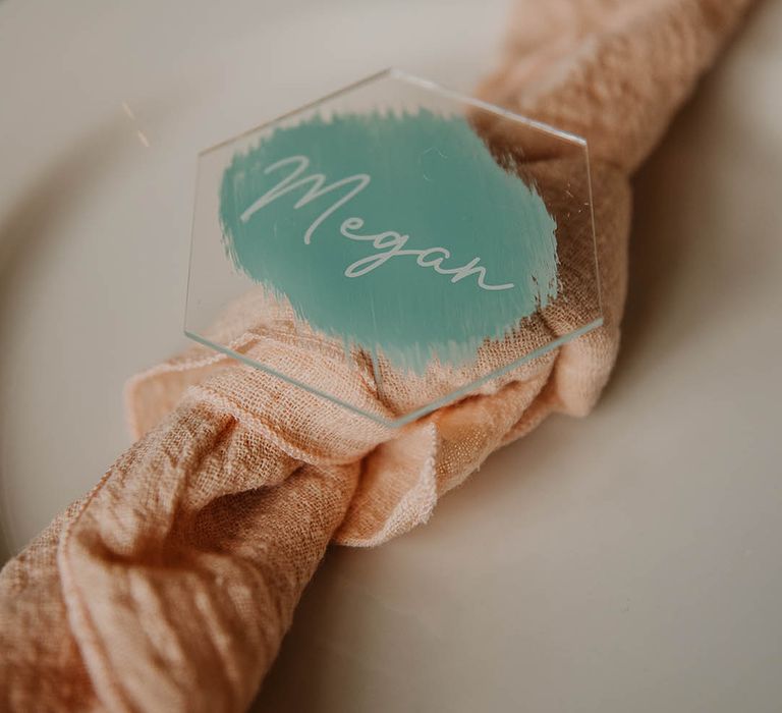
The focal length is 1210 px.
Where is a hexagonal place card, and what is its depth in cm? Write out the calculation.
Location: (393, 248)
Opposite edges: (191, 257), (592, 235)
Apparent size = √((592 − 191)² + (257 − 235)²) = 402 px
Physical size ≈ 7.5 cm
Distance = focal length × physical size / apparent size = 1210 × 7.5 / 402 = 22.6 cm
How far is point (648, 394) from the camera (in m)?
0.274
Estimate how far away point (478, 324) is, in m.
0.216
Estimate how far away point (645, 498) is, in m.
0.256
